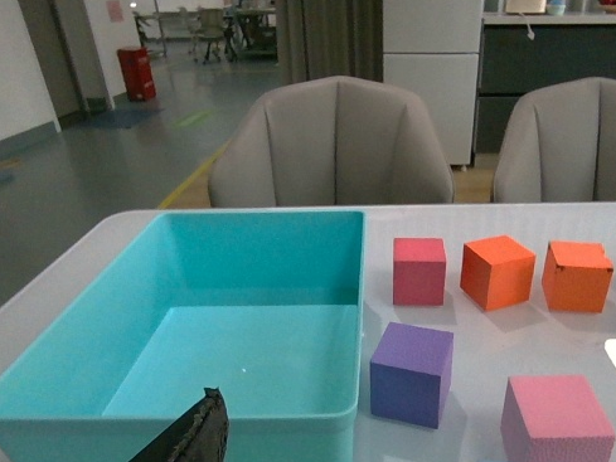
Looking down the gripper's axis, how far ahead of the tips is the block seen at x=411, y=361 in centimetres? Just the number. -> 23.8
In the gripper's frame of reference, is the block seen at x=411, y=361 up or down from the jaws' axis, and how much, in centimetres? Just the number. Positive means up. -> -18.7
